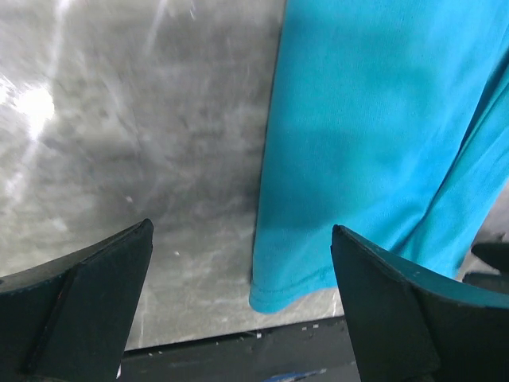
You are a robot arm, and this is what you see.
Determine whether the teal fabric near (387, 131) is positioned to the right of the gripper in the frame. Yes
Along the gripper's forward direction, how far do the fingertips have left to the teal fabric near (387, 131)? 53 millimetres
